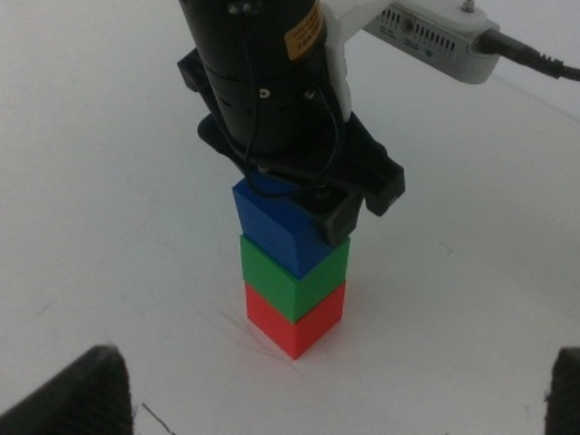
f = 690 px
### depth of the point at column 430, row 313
Its depth is about 51.9 cm.

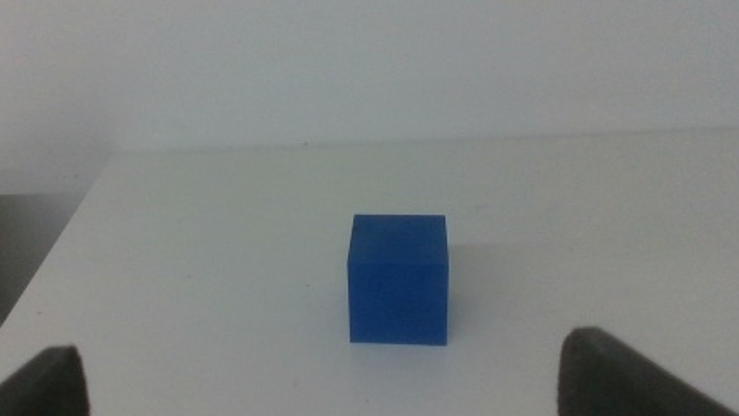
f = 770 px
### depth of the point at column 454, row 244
Its depth is about 50.5 cm.

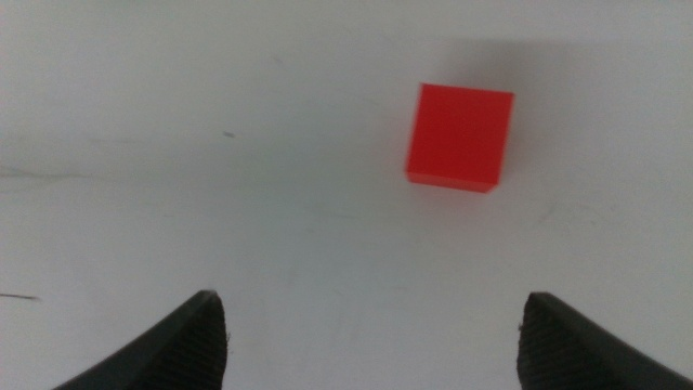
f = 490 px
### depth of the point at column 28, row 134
Its depth is about 34.4 cm.

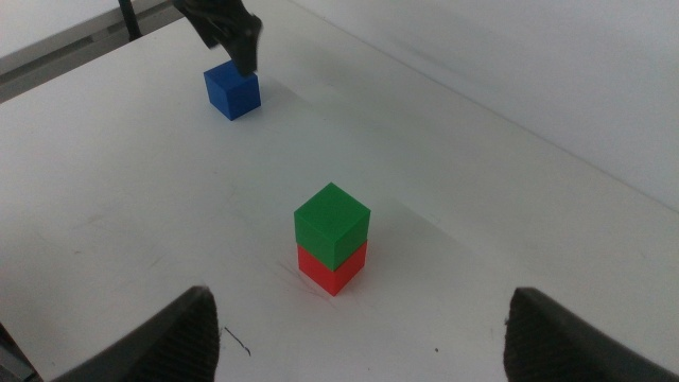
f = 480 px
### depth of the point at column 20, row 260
Its depth is about 50.9 cm.

